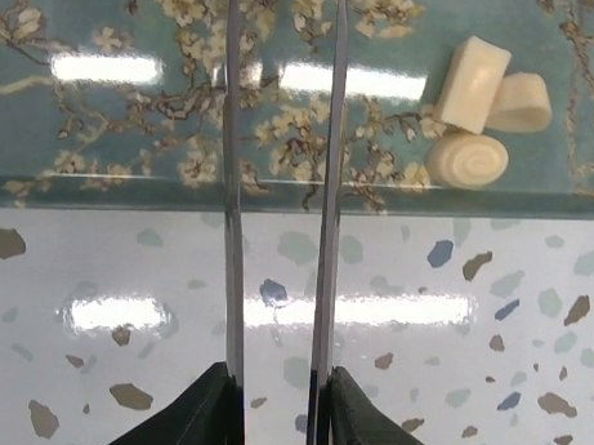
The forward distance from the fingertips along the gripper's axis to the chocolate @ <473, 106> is twelve centimetres.
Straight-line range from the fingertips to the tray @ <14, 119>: fifteen centimetres.
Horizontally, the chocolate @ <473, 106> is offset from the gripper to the right.
